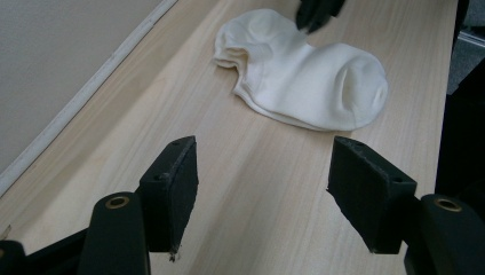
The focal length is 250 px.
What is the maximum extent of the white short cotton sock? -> 15.7 centimetres.
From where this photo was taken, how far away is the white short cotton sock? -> 21.5 centimetres.
